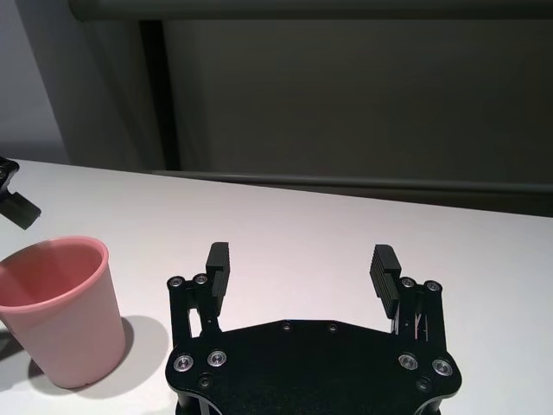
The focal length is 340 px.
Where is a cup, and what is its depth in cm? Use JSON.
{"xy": [58, 303], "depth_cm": 18.6}
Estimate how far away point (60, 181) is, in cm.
50.3
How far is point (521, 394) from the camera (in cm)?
22.4
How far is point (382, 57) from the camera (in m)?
0.80
